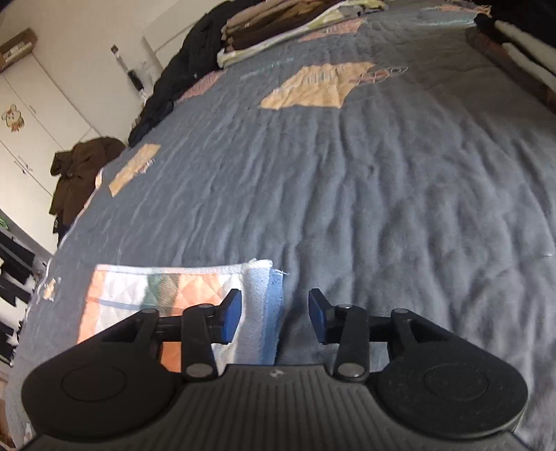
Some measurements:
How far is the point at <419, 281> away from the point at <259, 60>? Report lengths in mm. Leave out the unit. 854
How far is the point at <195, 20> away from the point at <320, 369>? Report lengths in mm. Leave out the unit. 1634
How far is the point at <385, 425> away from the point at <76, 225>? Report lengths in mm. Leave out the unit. 875
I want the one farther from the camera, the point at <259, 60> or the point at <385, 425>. point at <259, 60>
